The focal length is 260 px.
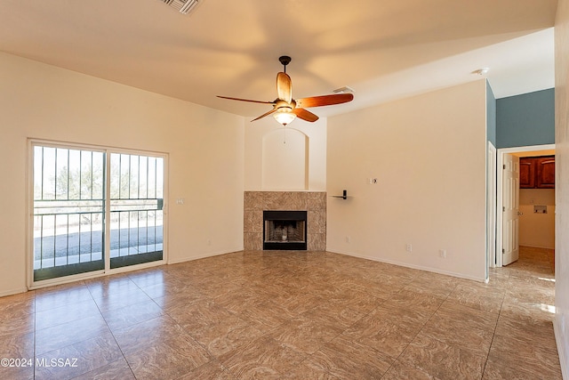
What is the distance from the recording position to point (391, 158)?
499 cm

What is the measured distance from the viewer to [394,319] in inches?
109

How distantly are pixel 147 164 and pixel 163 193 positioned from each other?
1.97 feet

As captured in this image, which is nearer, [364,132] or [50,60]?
[50,60]

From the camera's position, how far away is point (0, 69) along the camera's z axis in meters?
3.28

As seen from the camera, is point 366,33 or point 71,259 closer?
point 366,33

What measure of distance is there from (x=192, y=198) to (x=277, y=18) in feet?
12.0

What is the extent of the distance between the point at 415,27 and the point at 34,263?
5.71m

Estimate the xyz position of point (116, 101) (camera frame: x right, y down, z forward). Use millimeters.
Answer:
(-2770, -1462, 4211)

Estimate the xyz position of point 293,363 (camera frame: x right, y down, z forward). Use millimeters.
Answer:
(76, 1404, 2074)

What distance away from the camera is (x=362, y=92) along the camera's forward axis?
4.49m

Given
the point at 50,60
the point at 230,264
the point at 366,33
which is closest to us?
the point at 366,33

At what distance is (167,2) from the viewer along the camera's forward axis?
2373mm

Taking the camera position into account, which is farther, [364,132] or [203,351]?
[364,132]

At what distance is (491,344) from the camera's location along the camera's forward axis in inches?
92.5

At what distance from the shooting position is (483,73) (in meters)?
3.76

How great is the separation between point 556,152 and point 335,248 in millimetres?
4017

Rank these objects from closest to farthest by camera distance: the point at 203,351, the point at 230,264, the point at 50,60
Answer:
the point at 203,351, the point at 50,60, the point at 230,264

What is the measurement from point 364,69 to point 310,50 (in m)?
0.96

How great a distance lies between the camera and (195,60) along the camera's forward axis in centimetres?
344

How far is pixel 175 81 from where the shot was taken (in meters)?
4.11

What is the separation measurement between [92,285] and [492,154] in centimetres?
694

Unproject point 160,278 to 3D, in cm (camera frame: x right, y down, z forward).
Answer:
(-194, 139, 401)
